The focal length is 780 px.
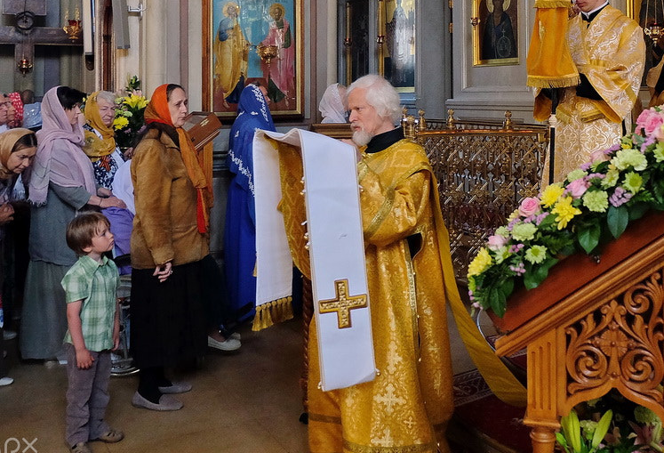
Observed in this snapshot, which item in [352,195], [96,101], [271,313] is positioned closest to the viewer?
[352,195]

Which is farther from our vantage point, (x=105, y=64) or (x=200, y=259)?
(x=105, y=64)

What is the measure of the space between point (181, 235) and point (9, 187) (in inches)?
63.0

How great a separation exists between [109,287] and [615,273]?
2.63 metres

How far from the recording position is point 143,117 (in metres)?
5.46

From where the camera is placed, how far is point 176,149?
180 inches

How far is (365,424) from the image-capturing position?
318 cm

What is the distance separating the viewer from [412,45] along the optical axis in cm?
1247

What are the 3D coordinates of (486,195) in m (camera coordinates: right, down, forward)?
(1.21, -0.24, 6.02)

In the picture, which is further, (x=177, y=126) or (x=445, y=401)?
(x=177, y=126)

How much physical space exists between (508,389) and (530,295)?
108 cm

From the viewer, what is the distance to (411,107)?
12478 mm

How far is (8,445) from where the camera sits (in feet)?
13.6

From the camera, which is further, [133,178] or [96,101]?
[96,101]

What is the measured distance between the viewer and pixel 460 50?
11062mm

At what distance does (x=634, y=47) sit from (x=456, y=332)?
239 cm

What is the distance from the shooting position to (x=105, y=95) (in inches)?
230

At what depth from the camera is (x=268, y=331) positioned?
6.18 meters

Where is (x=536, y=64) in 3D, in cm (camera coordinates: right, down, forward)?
(100, -79, 372)

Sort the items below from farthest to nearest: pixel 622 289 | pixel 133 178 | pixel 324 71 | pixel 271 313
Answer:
pixel 324 71 → pixel 133 178 → pixel 271 313 → pixel 622 289

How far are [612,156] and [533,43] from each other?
1576mm

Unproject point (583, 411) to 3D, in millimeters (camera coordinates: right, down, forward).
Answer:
(922, 678, 2837)

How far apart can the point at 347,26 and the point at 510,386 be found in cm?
1198
